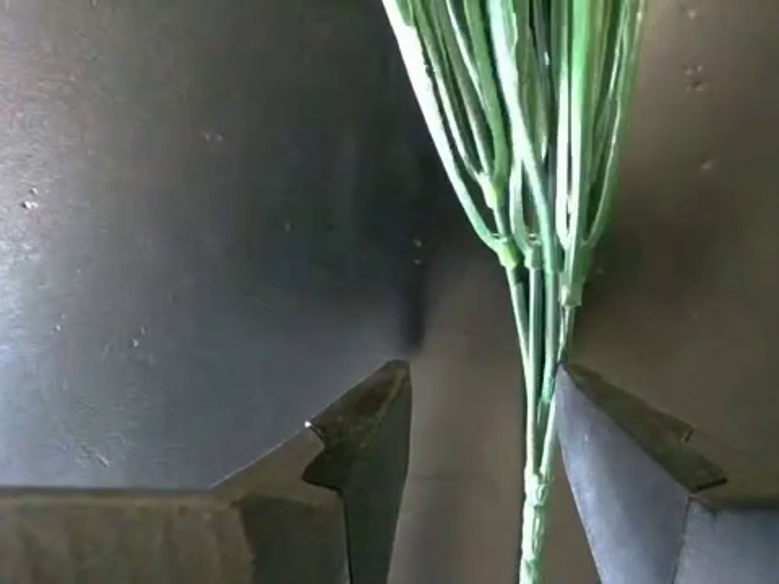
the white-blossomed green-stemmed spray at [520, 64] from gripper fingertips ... 62 millimetres
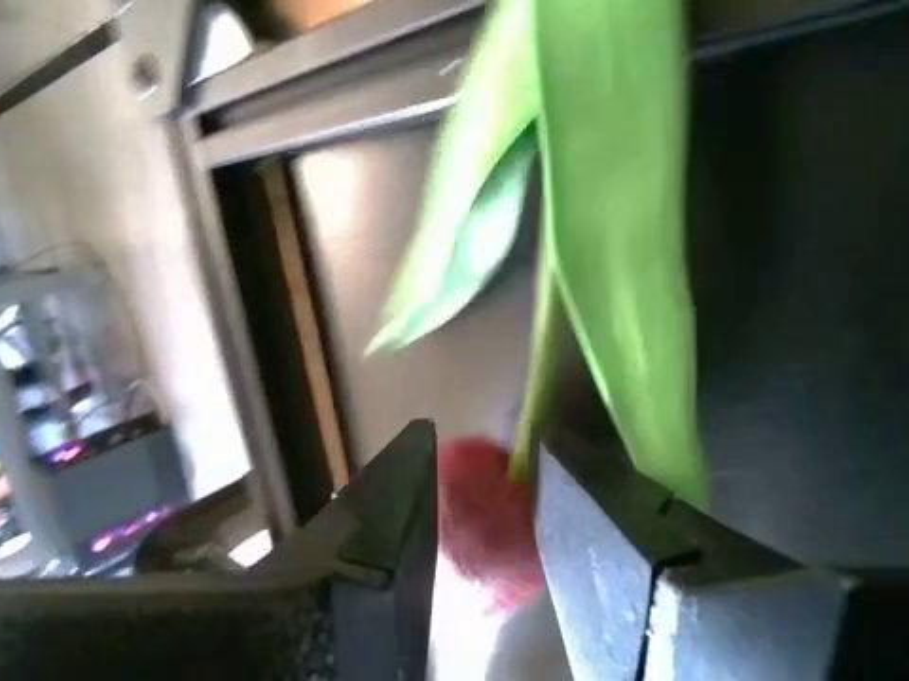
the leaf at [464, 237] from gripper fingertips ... 37 millimetres
